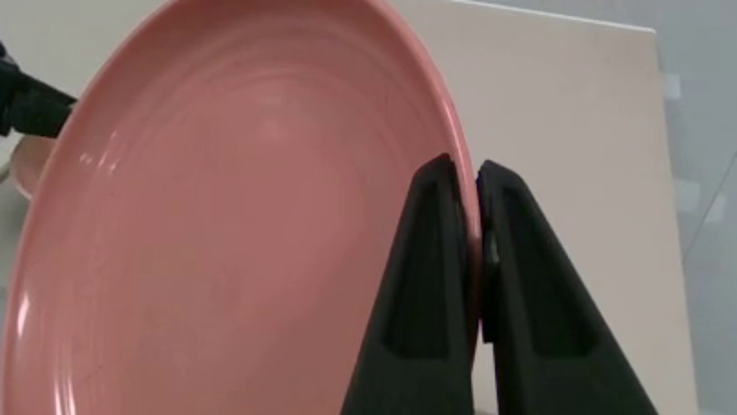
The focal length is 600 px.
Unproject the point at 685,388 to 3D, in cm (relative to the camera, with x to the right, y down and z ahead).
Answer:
(19.7, 11.3, 35.5)

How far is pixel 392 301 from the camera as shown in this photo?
86mm

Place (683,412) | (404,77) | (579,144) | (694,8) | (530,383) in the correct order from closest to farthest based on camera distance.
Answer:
(530,383)
(404,77)
(683,412)
(579,144)
(694,8)

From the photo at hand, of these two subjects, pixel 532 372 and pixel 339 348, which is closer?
pixel 532 372

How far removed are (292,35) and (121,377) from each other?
0.11 meters

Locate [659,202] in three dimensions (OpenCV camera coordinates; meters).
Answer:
(0.246, -0.003, 0.482)

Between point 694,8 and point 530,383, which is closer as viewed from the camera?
point 530,383

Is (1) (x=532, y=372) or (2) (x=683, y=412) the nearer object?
(1) (x=532, y=372)

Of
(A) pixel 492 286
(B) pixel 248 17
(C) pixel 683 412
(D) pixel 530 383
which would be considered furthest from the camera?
(C) pixel 683 412

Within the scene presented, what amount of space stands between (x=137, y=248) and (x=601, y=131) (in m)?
0.48

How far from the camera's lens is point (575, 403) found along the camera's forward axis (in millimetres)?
71

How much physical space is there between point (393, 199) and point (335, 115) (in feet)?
0.10

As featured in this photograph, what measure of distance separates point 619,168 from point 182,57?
1.436 feet

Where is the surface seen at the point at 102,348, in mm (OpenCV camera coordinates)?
(-80, 43, 189)

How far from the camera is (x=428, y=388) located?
73mm

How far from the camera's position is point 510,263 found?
0.302 feet

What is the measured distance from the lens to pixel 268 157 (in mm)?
169

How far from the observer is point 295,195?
162mm

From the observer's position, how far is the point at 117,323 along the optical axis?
0.621 feet

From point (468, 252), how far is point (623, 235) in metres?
0.40

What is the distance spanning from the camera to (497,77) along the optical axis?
638mm

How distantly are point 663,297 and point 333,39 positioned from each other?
35.1 centimetres

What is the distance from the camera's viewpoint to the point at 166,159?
0.618ft
